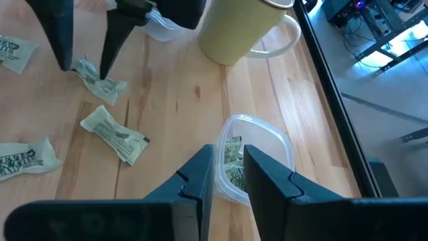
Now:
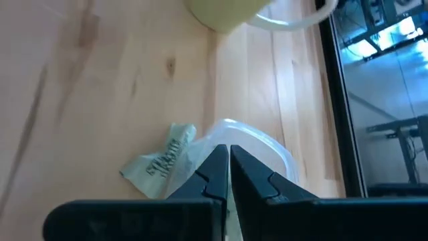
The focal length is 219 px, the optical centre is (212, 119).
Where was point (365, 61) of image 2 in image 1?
[383, 70]
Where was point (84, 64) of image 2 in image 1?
[147, 96]
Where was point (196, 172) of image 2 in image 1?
on the gripper
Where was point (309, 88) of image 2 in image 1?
[306, 96]
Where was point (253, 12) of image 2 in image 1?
[250, 47]
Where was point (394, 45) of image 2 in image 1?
[410, 50]
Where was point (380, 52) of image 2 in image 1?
[396, 60]
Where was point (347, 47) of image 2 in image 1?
[360, 61]
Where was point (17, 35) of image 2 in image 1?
[113, 84]
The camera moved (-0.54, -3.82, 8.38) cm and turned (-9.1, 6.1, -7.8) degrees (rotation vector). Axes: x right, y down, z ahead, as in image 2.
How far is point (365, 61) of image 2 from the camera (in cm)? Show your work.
In image 1: (383, 70)
Lens distortion: small
Without the rotation = (383, 70) rotated by (9.1, -6.1, 7.8) degrees = (361, 59)
Parallax in x = 361 - 365 = -4 px, too small to triangulate
Estimated depth: about 305.8 cm
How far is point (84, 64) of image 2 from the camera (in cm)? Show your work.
In image 1: (147, 96)
Lens distortion: small
Without the rotation = (147, 96) rotated by (9.1, -6.1, 7.8) degrees = (125, 47)
Parallax in x = 125 - 84 = 41 px
Pixels from centre = 125 - 212 = -87 px
Depth = (focal length * move right - pixels from centre * move ahead) / parallax = (219 * (-0.54) - (-87) * 8.38) / 41 = (-118.26 - (-729.06)) / 41 = 610.8 / 41 = 14.9 cm
